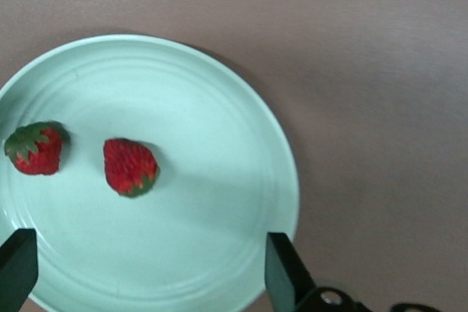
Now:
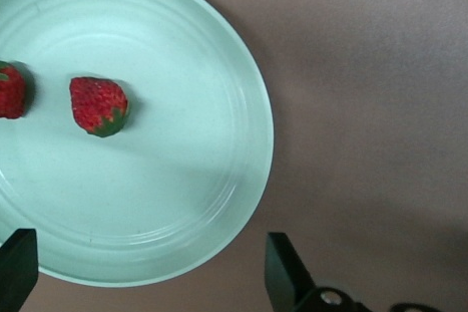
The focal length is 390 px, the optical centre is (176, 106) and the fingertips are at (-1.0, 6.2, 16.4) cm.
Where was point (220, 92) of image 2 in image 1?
[246, 152]
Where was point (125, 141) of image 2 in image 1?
[154, 200]
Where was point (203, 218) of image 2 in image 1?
[229, 271]
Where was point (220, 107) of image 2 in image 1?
[246, 167]
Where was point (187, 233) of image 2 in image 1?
[213, 286]
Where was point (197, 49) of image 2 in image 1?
[224, 112]
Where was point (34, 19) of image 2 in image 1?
[73, 83]
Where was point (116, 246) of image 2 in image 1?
[142, 297]
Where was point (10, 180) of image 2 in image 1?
[42, 231]
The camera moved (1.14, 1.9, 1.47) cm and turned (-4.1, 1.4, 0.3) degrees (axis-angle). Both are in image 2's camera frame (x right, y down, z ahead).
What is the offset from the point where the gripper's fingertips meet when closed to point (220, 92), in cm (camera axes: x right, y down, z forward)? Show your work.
Match in image 1: (246, 152)
Lens distortion: small
Without the rotation = (246, 152) rotated by (4.1, -1.4, -0.3) degrees = (236, 123)
Shift in y = 123 − 92 = 31 px
Pixels from centre = 123 − 106 = 17 px
Depth = (focal length × move down − pixels from centre × move ahead) ÷ shift = (390 × 1.9 − 17 × 1.47) ÷ 31 = (741 − 24.99) ÷ 31 = 716.01 ÷ 31 = 23.1 cm
Right of the camera = (x − centre x) × depth ÷ focal length = (220 − 176) × 23.1 ÷ 390 = 2.6 cm
Down from the camera = (y − centre y) × depth ÷ focal length = (92 − 106) × 23.1 ÷ 390 = -0.8 cm
From the fingertips = (right, down, depth) − fingertips = (2.6, -0.8, 23.1) − (-1.0, 6.2, 16.4) = (3.6, -7.0, 6.7) cm
Between the fingers? no
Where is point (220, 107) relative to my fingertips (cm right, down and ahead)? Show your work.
Match in image 1: (246, 167)
Lens distortion: small
Without the rotation = (246, 167) rotated by (4.1, -1.4, -0.3) degrees = (236, 138)
Shift in y = 138 − 107 = 31 px
Pixels from centre = 138 − 106 = 32 px
Depth = (focal length × move down − pixels from centre × move ahead) ÷ shift = (390 × 1.9 − 32 × 1.47) ÷ 31 = (741 − 47.04) ÷ 31 = 693.96 ÷ 31 = 22.4 cm
Right of the camera = (x − centre x) × depth ÷ focal length = (220 − 176) × 22.4 ÷ 390 = 2.5 cm
Down from the camera = (y − centre y) × depth ÷ focal length = (107 − 106) × 22.4 ÷ 390 = 0.1 cm
From the fingertips = (right, down, depth) − fingertips = (2.5, 0.1, 22.4) − (-1.0, 6.2, 16.4) = (3.5, -6.1, 6.0) cm
Between the fingers? no
